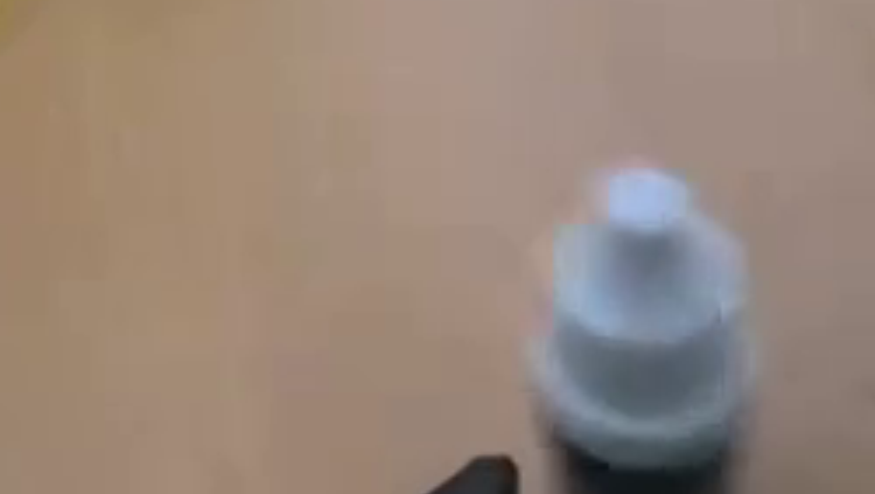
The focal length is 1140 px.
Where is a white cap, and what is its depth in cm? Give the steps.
Location: (645, 373)
Opposite edges: (554, 318), (743, 318)
Size in the image = 743 - 554 = 189 px
Real size ~ 1.3 cm
Depth = focal length * real size / size in the image = 1140 * 1.3 / 189 = 7.8 cm
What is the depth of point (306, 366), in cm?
12.7
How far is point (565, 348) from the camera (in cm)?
8.3
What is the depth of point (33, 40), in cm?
15.8
